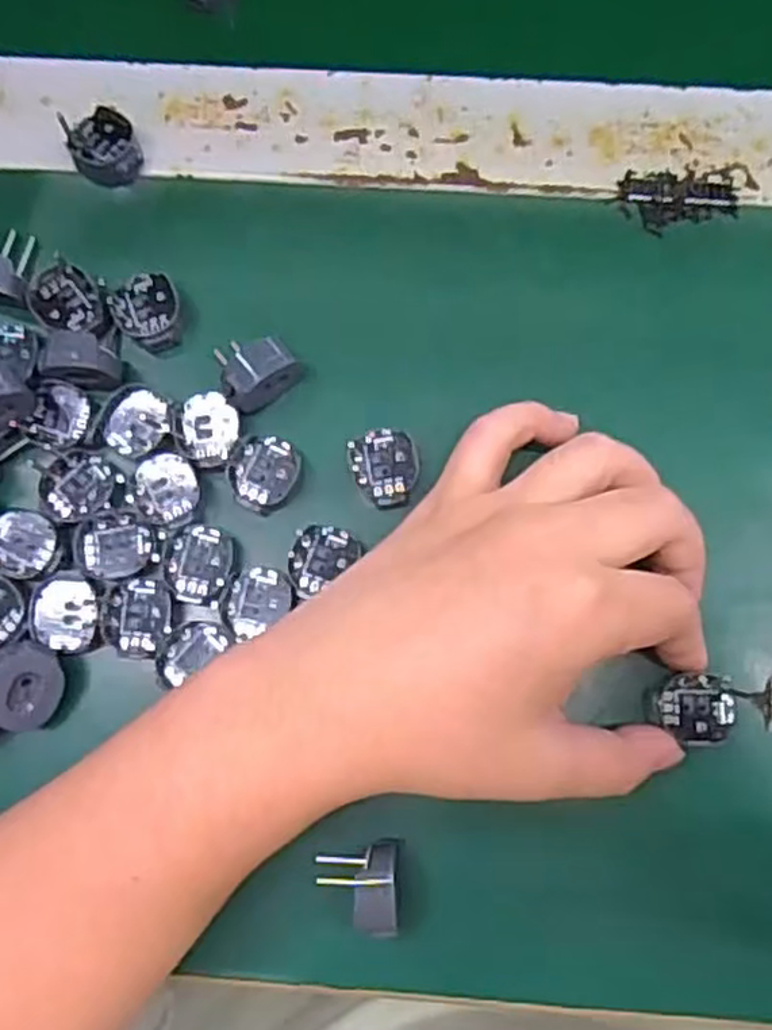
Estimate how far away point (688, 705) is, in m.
0.31
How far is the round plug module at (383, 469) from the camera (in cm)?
33.1
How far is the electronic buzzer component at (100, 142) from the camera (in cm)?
34.3
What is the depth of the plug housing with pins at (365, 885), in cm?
30.3
